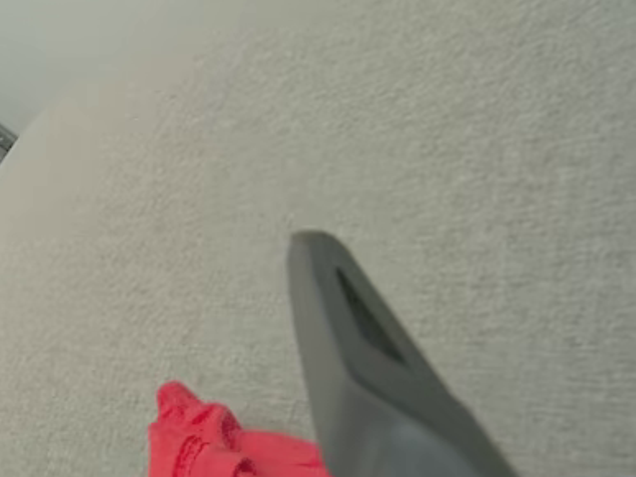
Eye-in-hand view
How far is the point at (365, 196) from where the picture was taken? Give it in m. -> 0.322 m.
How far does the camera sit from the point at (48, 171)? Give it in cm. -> That's 54.5 cm.
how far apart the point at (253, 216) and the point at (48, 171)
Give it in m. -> The distance is about 0.247 m.
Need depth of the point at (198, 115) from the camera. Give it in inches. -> The depth is 17.6 in.
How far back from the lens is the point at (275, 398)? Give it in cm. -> About 29.5 cm.
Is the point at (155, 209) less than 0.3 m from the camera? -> No.
